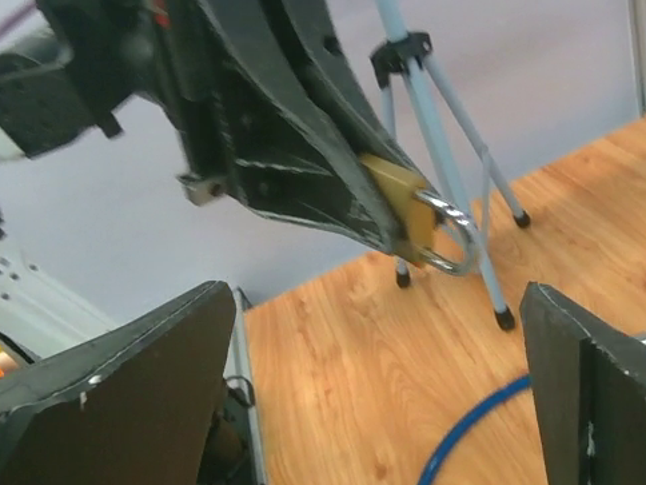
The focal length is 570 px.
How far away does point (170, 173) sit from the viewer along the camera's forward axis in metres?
0.797

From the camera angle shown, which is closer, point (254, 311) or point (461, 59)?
point (461, 59)

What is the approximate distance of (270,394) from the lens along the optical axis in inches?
27.98

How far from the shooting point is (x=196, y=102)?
0.232 meters

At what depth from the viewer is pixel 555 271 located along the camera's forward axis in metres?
0.667

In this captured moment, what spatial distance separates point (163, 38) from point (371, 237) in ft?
0.353

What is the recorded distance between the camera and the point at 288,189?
0.235 meters

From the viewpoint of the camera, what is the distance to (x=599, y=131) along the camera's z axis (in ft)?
2.936

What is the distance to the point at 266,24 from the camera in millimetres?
210

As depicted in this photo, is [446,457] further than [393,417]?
No

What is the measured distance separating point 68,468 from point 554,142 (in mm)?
925

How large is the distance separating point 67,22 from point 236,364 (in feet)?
1.824

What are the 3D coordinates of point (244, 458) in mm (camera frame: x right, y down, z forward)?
(-81, 232, 634)

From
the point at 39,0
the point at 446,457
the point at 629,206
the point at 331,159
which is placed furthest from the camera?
the point at 629,206

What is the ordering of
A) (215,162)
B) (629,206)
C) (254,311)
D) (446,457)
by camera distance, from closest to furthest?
(215,162), (446,457), (629,206), (254,311)

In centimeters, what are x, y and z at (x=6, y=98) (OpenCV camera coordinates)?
(-16.9, -7.8, 32.7)

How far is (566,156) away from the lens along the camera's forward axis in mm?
830

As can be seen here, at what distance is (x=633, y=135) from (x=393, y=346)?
0.491 meters

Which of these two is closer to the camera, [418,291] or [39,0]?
[39,0]

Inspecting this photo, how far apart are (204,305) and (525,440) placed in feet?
1.568

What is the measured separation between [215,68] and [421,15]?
60.2 cm

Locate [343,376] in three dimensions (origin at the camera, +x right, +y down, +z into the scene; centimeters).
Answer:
(2.7, 15.7, 68.4)

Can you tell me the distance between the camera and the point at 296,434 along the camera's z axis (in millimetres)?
645
